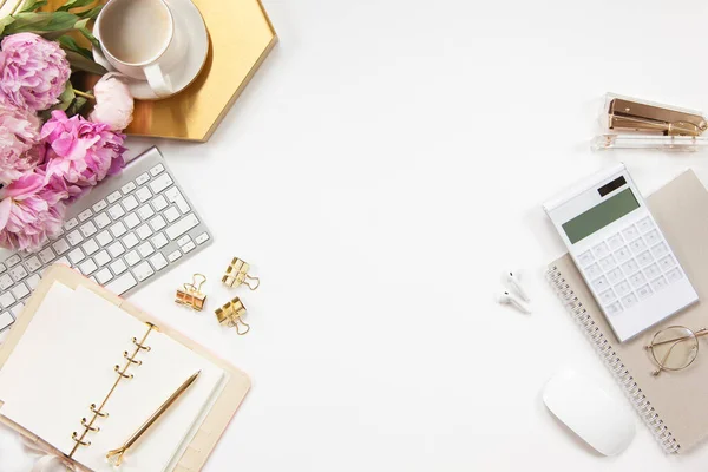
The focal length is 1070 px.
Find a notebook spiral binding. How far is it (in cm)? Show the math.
Pixel: (613, 360)
Edges: (549, 268), (676, 452)
Apparent span = sqrt((676 - 549)**2 + (452 - 268)**2) = 224 px
Real span ~ 25.3 cm
Depth = focal length * real span / apparent span = 1070 * 25.3 / 224 = 120.9 cm
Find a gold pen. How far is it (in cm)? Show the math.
Pixel: (149, 423)
Edges: (110, 461), (201, 371)
Apparent span = sqrt((201 - 110)**2 + (461 - 371)**2) = 128 px
Real span ~ 14.3 cm
Depth = focal length * real span / apparent span = 1070 * 14.3 / 128 = 119.5 cm
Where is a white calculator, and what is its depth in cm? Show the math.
Pixel: (620, 251)
Edges: (582, 183), (660, 320)
Apparent span = sqrt((660 - 582)**2 + (320 - 183)**2) = 158 px
Real span ~ 17.6 cm
Depth = focal length * real span / apparent span = 1070 * 17.6 / 158 = 119.2 cm
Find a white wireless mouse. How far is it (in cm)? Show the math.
Pixel: (589, 412)
Edges: (549, 380), (628, 444)
Apparent span = sqrt((628 - 549)**2 + (444 - 380)**2) = 102 px
Real span ~ 11.3 cm
Depth = focal length * real span / apparent span = 1070 * 11.3 / 102 = 118.5 cm
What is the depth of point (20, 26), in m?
1.131
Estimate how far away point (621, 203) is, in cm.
119.6
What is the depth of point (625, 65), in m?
1.230
